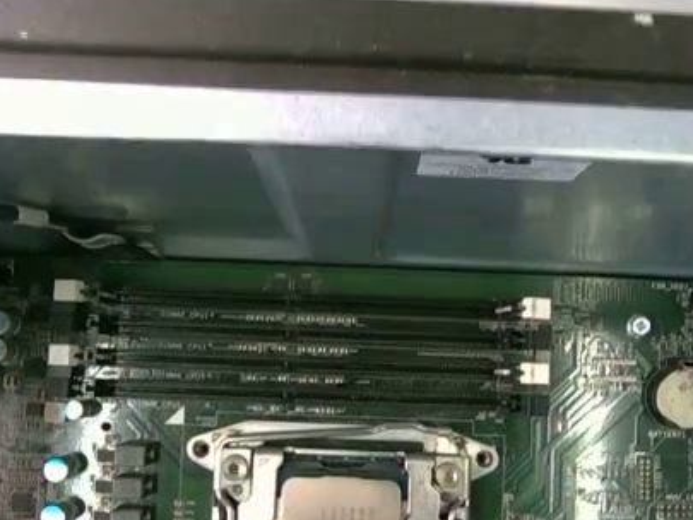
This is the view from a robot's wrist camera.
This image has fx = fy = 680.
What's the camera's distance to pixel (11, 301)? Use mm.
230
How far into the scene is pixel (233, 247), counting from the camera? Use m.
0.21
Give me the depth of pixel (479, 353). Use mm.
224
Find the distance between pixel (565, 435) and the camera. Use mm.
222
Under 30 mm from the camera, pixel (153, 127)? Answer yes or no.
No.
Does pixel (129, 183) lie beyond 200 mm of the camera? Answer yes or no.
No.
